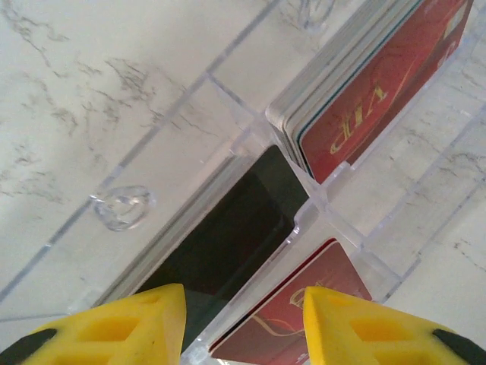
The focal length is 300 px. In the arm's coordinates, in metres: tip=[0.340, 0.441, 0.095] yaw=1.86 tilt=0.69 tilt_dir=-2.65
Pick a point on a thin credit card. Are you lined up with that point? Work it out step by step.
Thin credit card: pixel (250, 222)
Spot straight below the gripper: (251, 295)
Offset right in the image ~ 0.003 m
Offset up in the image ~ 0.024 m
Image right, in the arm's axes = (cos(yaw), sin(yaw)) = (cos(1.86), sin(1.86)) = (-0.285, 0.958)
Image up, in the arm's axes = (-sin(yaw), cos(yaw)) = (-0.958, -0.285)
Move = offset right * image right + offset up * image up = 0.003 * (-0.285, 0.958) + 0.024 * (-0.958, -0.285) = (-0.024, -0.004) m
Target = tip + move = (0.340, 0.441) + (-0.024, -0.004) = (0.316, 0.437) m
Length of the move = sqrt((-0.024)**2 + (-0.004)**2) = 0.024 m
Lined up (within 0.02 m)? 0.024 >= 0.02, so no
